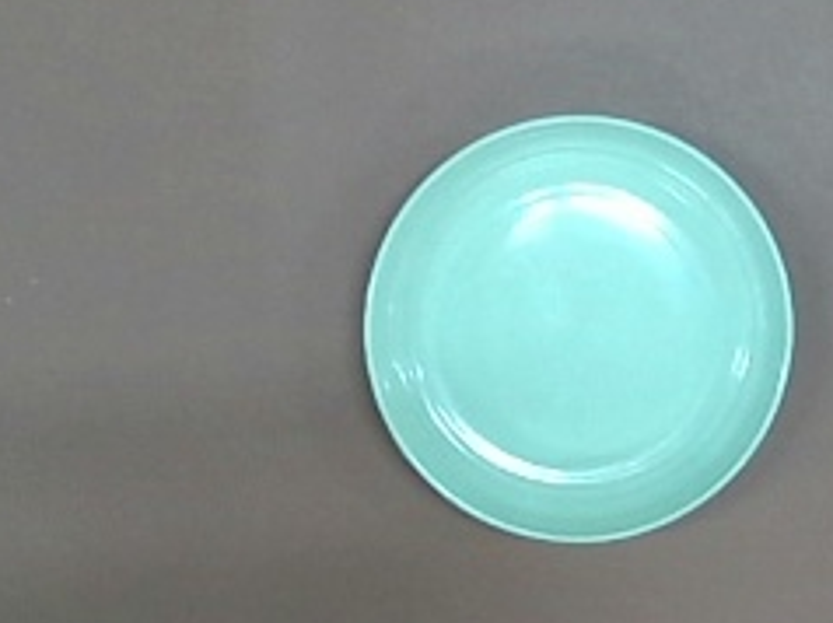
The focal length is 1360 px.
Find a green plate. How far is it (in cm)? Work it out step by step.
Location: (579, 327)
Edge pixels: (362, 330), (796, 330)
Span in pixels = 796 - 362 = 434 px
Physical span ≈ 20.1 cm
Distance = focal length × physical span / span in pixels = 1360 × 20.1 / 434 = 63.0 cm
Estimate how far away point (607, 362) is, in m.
0.651
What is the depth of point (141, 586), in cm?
65.8
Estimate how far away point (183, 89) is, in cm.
63.3
